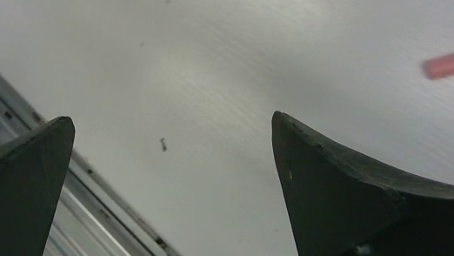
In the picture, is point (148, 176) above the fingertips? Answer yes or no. No.
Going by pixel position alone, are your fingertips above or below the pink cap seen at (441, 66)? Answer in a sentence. In the photo, the fingertips are below the pink cap seen at (441, 66).
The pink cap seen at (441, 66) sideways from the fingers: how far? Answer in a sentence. The off-center distance of the pink cap seen at (441, 66) from the gripper centerline is 16.3 cm to the right.
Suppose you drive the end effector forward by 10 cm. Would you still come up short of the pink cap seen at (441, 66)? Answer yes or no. No
